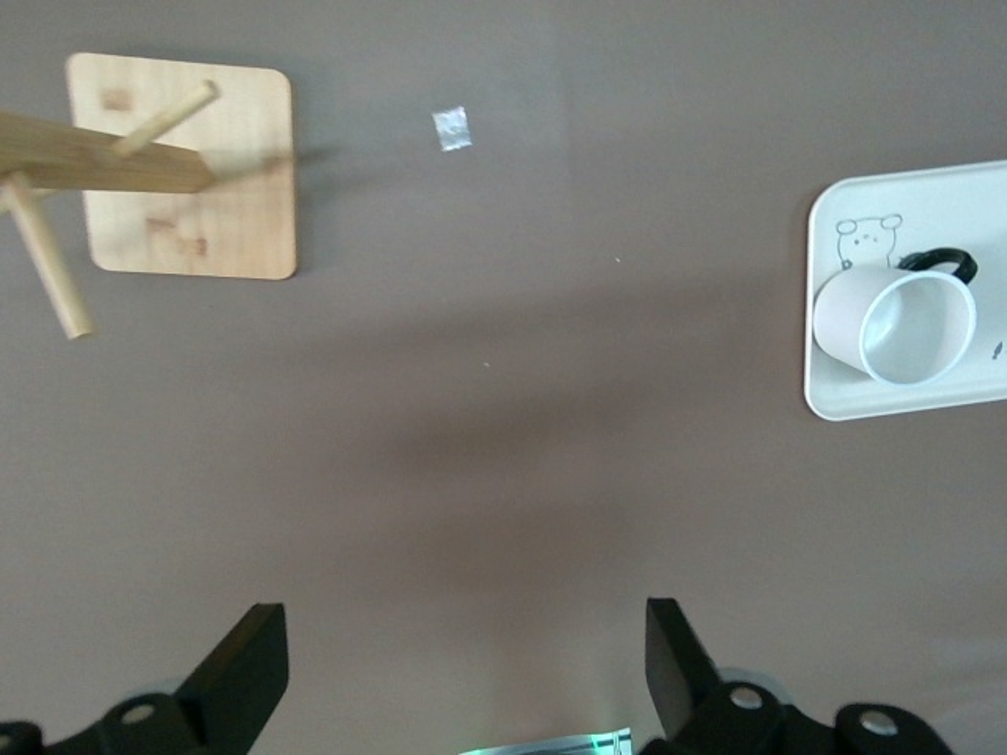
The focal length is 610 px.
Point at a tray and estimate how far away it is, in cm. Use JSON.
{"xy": [875, 219], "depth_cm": 53.1}
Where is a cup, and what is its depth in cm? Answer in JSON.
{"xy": [900, 323], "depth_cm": 55.6}
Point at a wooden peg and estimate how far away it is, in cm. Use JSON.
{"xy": [25, 208], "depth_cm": 27.9}
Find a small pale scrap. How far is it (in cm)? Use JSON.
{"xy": [452, 121], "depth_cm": 48.6}
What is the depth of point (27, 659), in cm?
59.5
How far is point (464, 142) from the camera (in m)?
0.491
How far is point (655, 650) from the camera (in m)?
0.139
